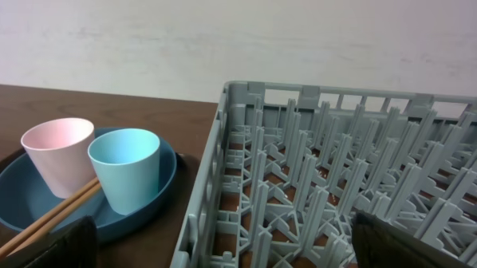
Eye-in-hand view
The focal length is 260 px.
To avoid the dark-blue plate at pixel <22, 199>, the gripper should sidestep right.
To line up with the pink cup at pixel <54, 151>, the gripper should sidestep left.
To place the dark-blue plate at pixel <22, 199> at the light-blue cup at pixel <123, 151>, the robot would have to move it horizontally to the right in the image.
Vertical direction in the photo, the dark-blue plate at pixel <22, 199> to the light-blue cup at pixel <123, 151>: up.
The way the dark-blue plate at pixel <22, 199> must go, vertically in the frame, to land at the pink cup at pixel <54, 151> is up.
